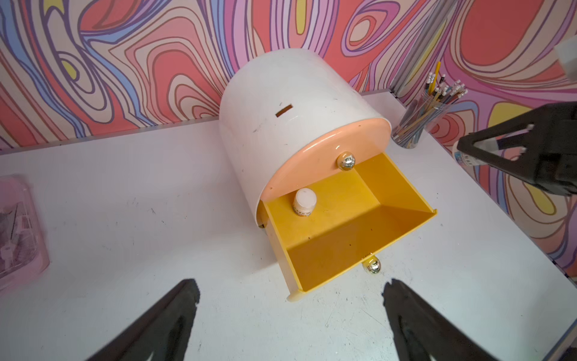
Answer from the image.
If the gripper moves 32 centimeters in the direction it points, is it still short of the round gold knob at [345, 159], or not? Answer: No
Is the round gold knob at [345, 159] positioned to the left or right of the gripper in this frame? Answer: Going by the photo, right.
